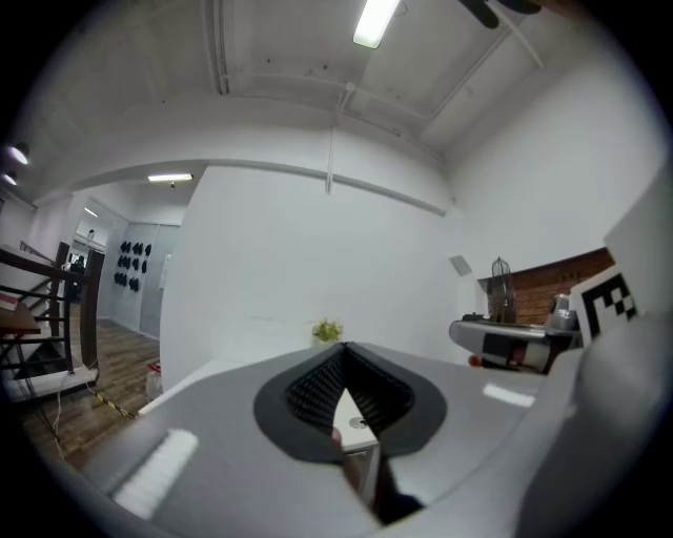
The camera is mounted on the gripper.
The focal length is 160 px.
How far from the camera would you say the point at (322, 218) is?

Roughly 109.0 centimetres from the viewpoint.

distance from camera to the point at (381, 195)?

The point at (381, 195) sits about 128.2 centimetres away.

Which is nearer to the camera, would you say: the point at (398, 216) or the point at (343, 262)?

The point at (343, 262) is closest.

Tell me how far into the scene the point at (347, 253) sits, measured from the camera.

Around 108.4 centimetres.

